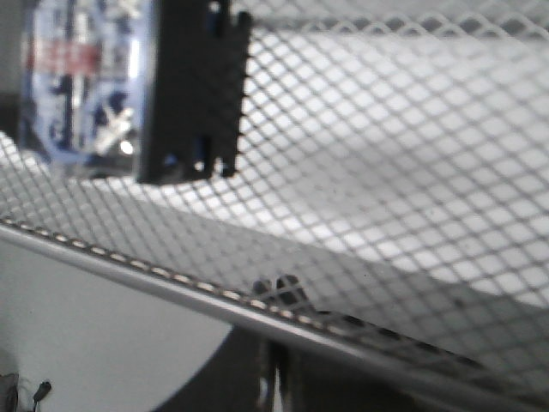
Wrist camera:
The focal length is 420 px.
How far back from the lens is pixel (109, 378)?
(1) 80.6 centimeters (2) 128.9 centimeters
2
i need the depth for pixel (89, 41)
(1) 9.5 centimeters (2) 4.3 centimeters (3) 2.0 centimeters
1
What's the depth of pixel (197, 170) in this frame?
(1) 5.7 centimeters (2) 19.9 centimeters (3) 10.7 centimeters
3
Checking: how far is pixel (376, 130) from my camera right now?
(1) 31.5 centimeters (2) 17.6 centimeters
2
